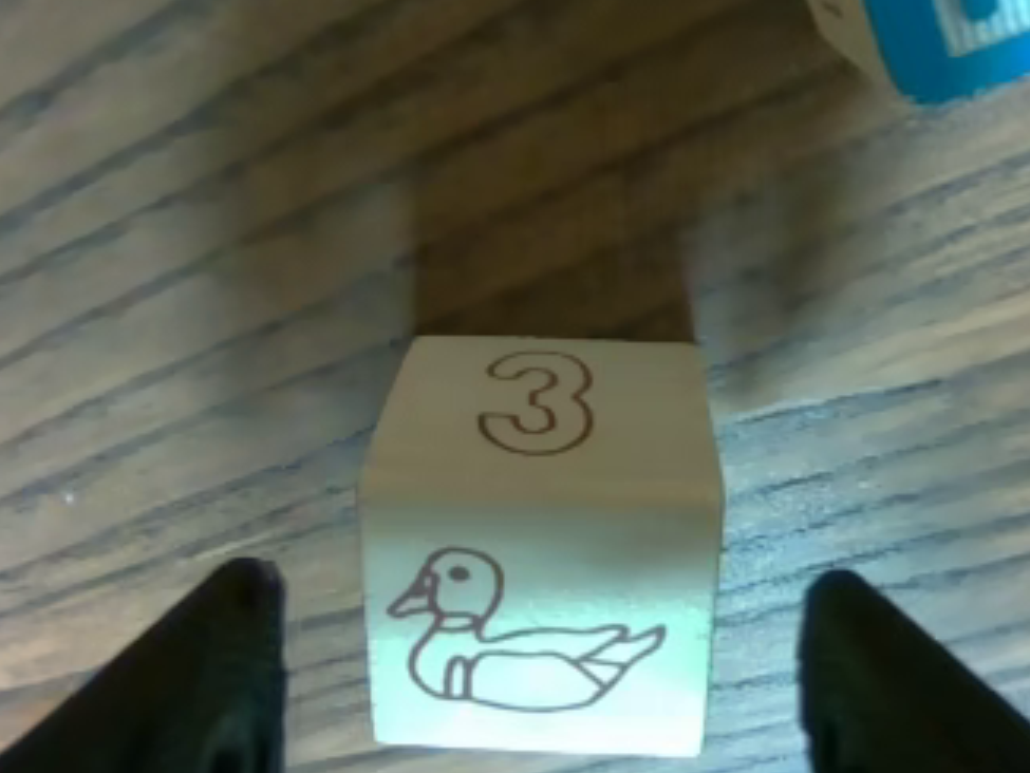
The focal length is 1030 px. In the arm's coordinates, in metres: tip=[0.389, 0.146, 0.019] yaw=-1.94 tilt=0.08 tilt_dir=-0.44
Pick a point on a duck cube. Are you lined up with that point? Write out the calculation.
Duck cube: at (540, 549)
Going straight down, the gripper lands at: (569, 619)
Offset right in the image ≈ -0.002 m
Offset up in the image ≈ 0.012 m
Image right, in the arm's axes = (cos(yaw), sin(yaw)) = (cos(-1.94), sin(-1.94)) = (-0.361, -0.933)
Image up, in the arm's axes = (-sin(yaw), cos(yaw)) = (0.933, -0.361)
Move = offset right × image right + offset up × image up = -0.002 × (-0.361, -0.933) + 0.012 × (0.933, -0.361) = (0.012, -0.002) m
New position = tip + move = (0.389, 0.146) + (0.012, -0.002) = (0.401, 0.144) m
Length of the move = √(0.012² + (-0.002)²) = 0.012 m
Lined up (within 0.02 m)? 0.012 < 0.02, so yes
